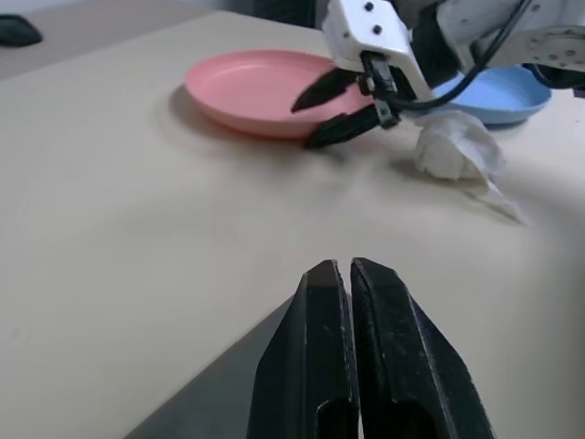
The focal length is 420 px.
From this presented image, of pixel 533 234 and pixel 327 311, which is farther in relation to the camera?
pixel 533 234

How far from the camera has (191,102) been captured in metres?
0.414

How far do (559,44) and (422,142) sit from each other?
107 millimetres

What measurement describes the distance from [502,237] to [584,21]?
13.6cm

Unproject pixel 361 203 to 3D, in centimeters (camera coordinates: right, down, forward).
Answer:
(4.8, -1.1, 29.5)

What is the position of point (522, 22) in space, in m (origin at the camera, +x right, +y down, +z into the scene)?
(0.144, -0.123, 0.261)

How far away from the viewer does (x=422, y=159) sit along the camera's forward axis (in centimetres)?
33.2

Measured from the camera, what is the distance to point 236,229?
0.875ft

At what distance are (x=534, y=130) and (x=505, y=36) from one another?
0.580ft

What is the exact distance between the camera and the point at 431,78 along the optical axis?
11.96 inches

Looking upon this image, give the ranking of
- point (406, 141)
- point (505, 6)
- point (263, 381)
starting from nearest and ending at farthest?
point (263, 381), point (505, 6), point (406, 141)

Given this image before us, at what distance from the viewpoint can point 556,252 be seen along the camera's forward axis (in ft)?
0.877

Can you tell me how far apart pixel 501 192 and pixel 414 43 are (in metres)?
0.127

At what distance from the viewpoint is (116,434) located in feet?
0.523

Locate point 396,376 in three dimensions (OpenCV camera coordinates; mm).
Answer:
(15, 22, 59)

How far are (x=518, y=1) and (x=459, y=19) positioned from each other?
0.116 ft

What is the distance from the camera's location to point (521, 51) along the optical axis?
0.276 metres

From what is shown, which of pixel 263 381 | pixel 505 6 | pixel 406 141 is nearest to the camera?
pixel 263 381

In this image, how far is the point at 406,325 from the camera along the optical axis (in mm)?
68

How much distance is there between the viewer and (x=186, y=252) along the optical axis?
0.245 meters

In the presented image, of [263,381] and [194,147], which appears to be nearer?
[263,381]

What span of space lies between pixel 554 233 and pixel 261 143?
0.232m

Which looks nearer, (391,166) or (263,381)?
(263,381)
